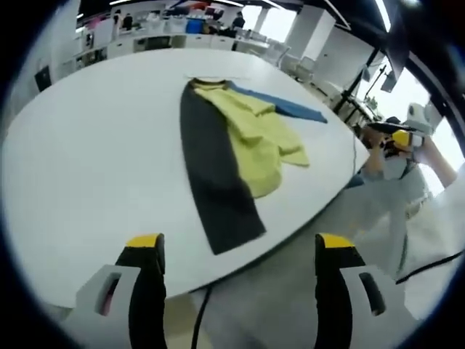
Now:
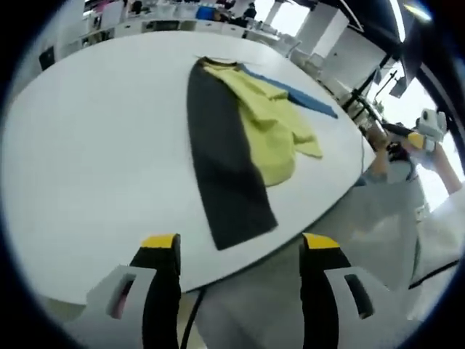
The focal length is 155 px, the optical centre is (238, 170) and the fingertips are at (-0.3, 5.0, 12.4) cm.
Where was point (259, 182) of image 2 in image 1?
[247, 195]
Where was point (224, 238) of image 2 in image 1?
[219, 244]
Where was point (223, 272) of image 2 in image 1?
[220, 273]
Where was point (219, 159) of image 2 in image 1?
[210, 178]
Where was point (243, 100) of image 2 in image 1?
[231, 120]
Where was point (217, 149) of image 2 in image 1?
[208, 169]
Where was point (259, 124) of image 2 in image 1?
[246, 141]
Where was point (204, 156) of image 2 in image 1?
[197, 177]
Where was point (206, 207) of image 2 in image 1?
[202, 217]
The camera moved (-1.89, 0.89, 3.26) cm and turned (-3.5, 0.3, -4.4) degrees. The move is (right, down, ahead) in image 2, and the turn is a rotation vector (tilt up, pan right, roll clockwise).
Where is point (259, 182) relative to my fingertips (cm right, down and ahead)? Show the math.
In image 1: (247, 195)
Lens distortion: small
Without the rotation = (247, 195) rotated by (3.5, -0.3, 4.4) degrees = (245, 186)
Shift in x = 245 - 259 = -14 px
Pixels from centre = 245 - 238 = 7 px
Depth = (focal length · move right - pixels from centre · move ahead) / shift = (155 · (-1.89) - 7 · 3.26) / (-14) = (-292.95 - 22.82) / (-14) = -315.77 / (-14) = 22.6 cm
Right of the camera = (x - centre x) · depth / focal length = (259 - 238) · 22.6 / 155 = 3.1 cm
Down from the camera = (y - centre y) · depth / focal length = (182 - 170) · 22.6 / 155 = 1.7 cm
Offset = (right, down, depth) - fingertips = (3.1, 1.7, 22.6) - (-0.3, 5.0, 12.4) = (3.4, -3.3, 10.2) cm
Would the fingertips close on that exact spot? no
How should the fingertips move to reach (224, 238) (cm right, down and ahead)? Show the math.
In image 1: (219, 244)
Lens distortion: too large to triangulate
Depth ≈ 16.9 cm
Right of the camera ≈ -1.7 cm
Down from the camera ≈ 8.0 cm
Offset = (right, down, depth) - fingertips = (-1.7, 8.0, 16.9) - (-0.3, 5.0, 12.4) = (-1.4, 3.0, 4.5) cm
Would the fingertips close on that exact spot? no
